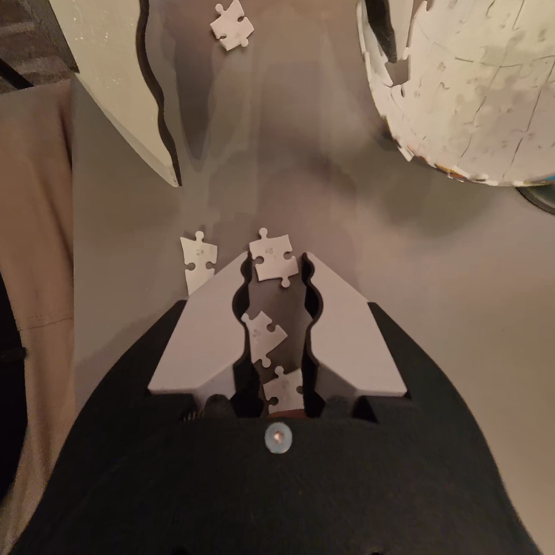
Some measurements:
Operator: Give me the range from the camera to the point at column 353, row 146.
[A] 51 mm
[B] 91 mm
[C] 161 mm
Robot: [C] 161 mm
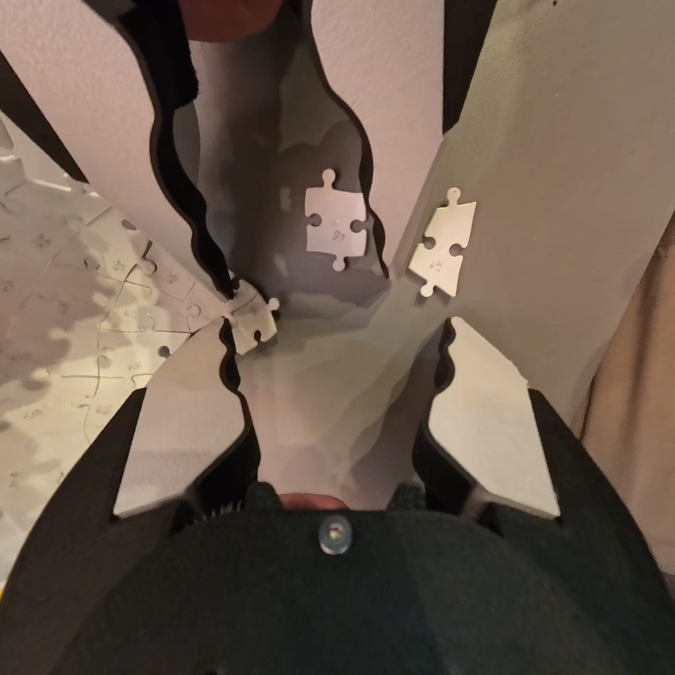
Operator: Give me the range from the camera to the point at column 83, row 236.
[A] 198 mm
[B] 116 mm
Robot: [B] 116 mm
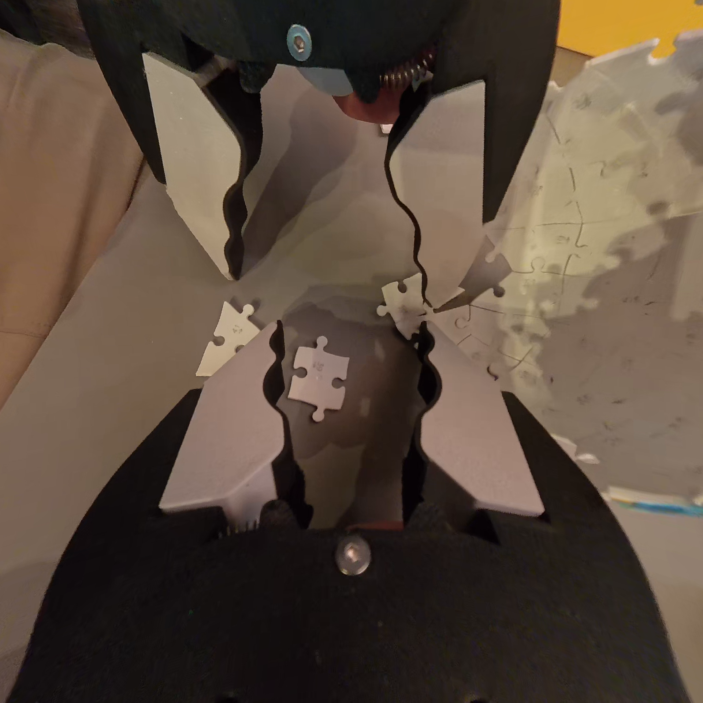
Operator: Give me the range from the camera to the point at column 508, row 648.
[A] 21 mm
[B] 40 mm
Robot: [B] 40 mm
